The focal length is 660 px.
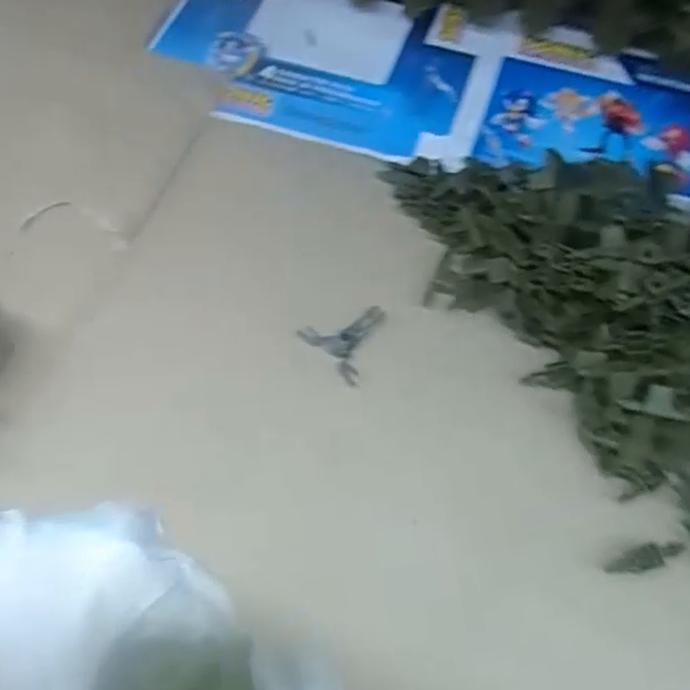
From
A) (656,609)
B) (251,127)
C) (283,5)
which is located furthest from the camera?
(283,5)

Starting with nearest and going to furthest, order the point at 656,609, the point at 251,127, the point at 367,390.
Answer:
the point at 656,609 → the point at 367,390 → the point at 251,127

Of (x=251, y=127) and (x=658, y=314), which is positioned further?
(x=251, y=127)

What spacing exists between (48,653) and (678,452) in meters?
0.503

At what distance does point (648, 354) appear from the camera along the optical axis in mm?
552

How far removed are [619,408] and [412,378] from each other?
0.182 m

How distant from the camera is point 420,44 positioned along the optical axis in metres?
0.809

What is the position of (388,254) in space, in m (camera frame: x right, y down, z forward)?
(0.045, -0.094, 0.683)

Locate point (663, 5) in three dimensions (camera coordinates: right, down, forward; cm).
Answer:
(34.7, -37.0, 72.2)

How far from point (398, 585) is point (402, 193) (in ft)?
1.287

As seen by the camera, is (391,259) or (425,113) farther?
(425,113)

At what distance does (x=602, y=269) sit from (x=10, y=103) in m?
0.693

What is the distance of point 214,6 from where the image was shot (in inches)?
33.44

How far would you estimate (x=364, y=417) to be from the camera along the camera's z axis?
0.609m

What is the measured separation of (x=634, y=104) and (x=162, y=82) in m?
0.572

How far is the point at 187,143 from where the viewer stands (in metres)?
0.762

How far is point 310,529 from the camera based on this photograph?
582 mm

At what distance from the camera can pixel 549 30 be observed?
2.651ft

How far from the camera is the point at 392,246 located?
0.687m

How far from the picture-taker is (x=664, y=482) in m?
0.554

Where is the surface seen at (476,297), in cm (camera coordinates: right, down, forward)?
(12.7, -4.5, 63.8)

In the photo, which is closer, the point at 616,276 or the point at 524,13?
the point at 616,276

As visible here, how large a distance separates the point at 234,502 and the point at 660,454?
0.365 meters
